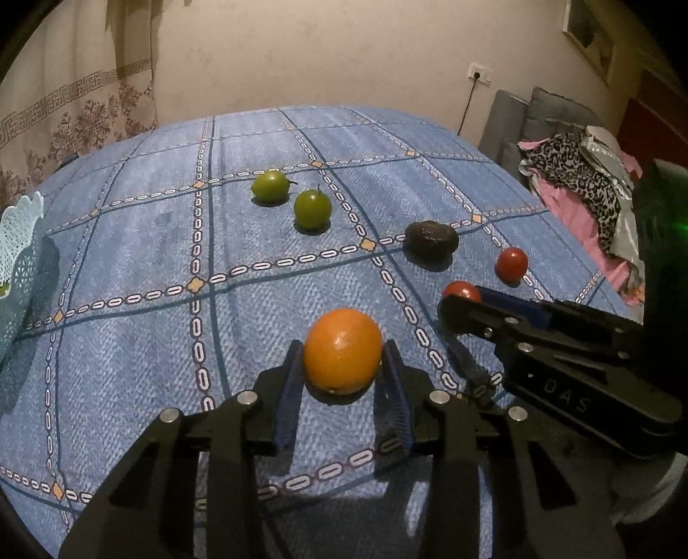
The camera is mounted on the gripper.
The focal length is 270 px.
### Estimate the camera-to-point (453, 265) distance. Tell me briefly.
Approximately 194 mm.

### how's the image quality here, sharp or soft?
It's a bit soft and grainy, with dark corners from the wide lens.

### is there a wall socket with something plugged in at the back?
Yes, on the back wall.

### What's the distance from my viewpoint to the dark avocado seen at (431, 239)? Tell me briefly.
Its depth is about 176 mm.

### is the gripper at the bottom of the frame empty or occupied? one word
Occupied

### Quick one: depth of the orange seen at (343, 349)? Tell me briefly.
It's 109 mm away.

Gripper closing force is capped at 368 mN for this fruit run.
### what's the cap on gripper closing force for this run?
368 mN

